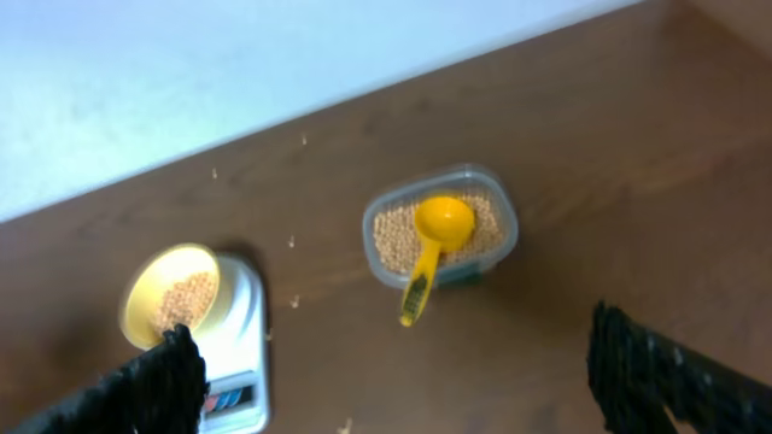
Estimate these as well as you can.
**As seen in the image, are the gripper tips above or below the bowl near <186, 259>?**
The gripper tips appear below the bowl near <186, 259> in the image.

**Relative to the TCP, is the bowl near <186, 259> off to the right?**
no

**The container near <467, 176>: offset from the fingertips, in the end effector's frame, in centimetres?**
In the tool frame, the offset from the fingertips to the container near <467, 176> is 9.4 cm to the right, 7.3 cm down and 35.0 cm forward.

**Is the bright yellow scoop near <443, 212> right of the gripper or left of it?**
right

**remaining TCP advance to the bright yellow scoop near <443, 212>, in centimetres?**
That'd be 32.5 cm.

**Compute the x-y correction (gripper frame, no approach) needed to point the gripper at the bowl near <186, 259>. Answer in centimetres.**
To line the gripper up with the bowl near <186, 259> in its own frame, it should move 23.9 cm to the left and 17.4 cm down.

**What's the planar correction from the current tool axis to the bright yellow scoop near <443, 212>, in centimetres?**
Move the gripper 6.5 cm to the right and 10.7 cm down.

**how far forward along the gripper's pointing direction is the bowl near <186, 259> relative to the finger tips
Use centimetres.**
About 33.3 cm along the axis.

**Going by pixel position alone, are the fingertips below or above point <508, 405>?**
The fingertips appear above point <508, 405> in the picture.

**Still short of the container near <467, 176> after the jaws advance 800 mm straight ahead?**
no

